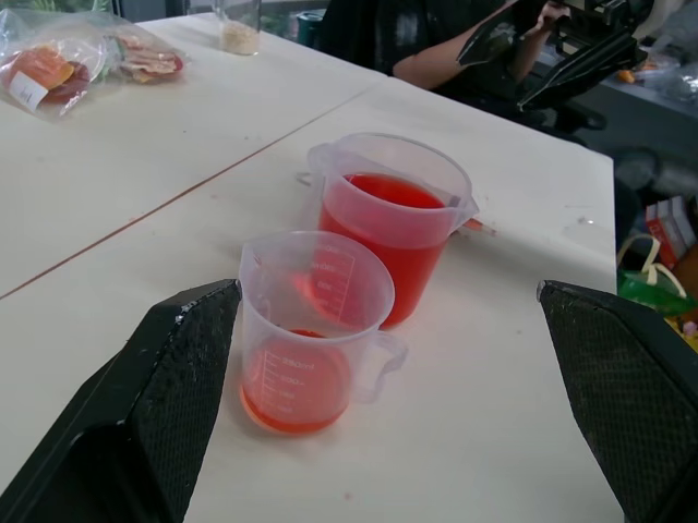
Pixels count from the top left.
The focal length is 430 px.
Give me the depth of the spot at pixel (422,227). [centimeters] Leave out the unit.
Answer:
25.4
How far off is the spot at pixel (244,391) from the spot at pixel (27,282)? [centimeters] Leave out the unit.
Answer:
16.3
Which of the spot at pixel (353,488) and the spot at pixel (332,197) is at the front, depth-wise?
Answer:
spot at pixel (353,488)
In this photo, does the spot at pixel (589,312) lie less than 6 cm from the point the shot was taken from?
Answer:
no
Distance from camera to the spot at pixel (27,282): does it exceed 10 cm?
Answer:
yes
Estimate how far from the lens the spot at pixel (31,283) is. [centimeters] Leave out the unit.
Answer:
27.1
Report the point-to-point distance between the spot at pixel (422,227) and the spot at pixel (353,488). [centimeters] Leave out the unit.
Answer:
14.8
Compute the norm of the vector from the spot at pixel (332,197) to the spot at pixel (31,283). [centimeters] Leave out the unit.
Answer:
20.0
